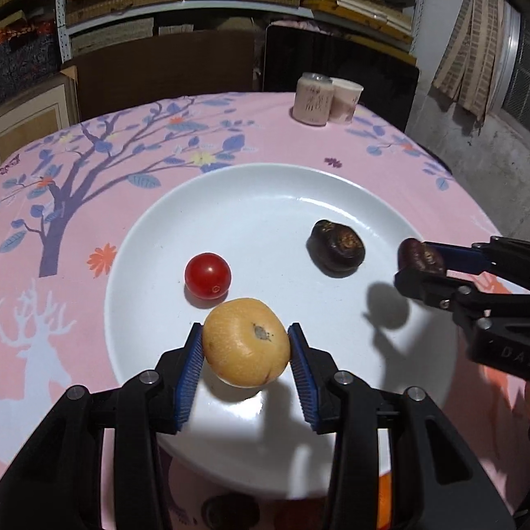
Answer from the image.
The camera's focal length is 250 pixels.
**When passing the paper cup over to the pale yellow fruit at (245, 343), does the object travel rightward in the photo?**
No.

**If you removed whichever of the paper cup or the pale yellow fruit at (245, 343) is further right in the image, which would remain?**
The pale yellow fruit.

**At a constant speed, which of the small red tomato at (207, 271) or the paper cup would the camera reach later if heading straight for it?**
The paper cup.

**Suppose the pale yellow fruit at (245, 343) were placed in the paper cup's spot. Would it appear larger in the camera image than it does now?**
No.

